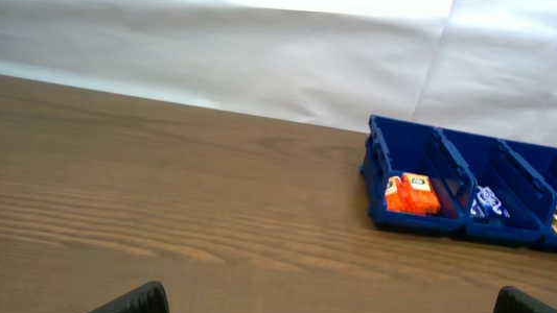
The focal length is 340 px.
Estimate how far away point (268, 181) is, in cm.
44.6
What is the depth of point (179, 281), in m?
0.291
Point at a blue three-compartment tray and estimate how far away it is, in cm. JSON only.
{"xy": [534, 176], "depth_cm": 40.4}
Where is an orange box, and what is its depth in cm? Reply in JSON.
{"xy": [422, 201], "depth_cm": 39.8}
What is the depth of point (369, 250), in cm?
36.9
